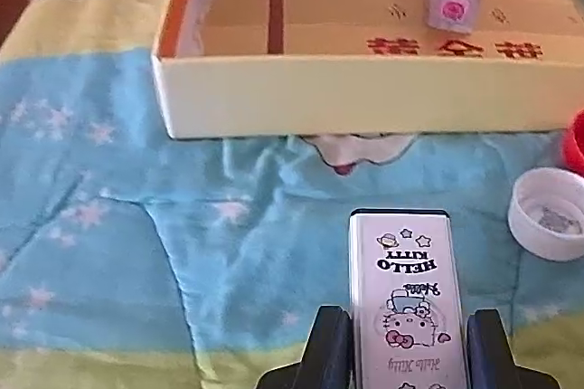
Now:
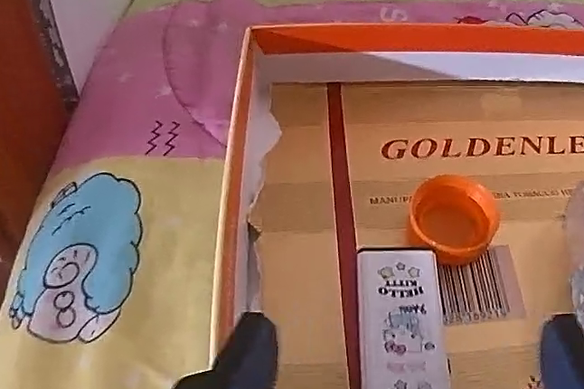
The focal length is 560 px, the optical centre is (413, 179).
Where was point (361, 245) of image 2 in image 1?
out of view
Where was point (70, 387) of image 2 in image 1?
[80, 14]
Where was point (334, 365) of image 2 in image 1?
out of view
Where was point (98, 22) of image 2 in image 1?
out of view
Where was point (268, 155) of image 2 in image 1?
out of view
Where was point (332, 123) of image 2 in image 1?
out of view
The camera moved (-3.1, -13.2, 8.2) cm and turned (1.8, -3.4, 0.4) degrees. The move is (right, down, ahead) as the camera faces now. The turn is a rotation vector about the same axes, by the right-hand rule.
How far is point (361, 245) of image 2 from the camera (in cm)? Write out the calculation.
In image 1: out of view, so can't triangulate
Estimated depth: about 18.6 cm
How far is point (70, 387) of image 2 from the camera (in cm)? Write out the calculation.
In image 1: (80, 14)
Lens distortion: too large to triangulate
Estimated depth: about 14.3 cm
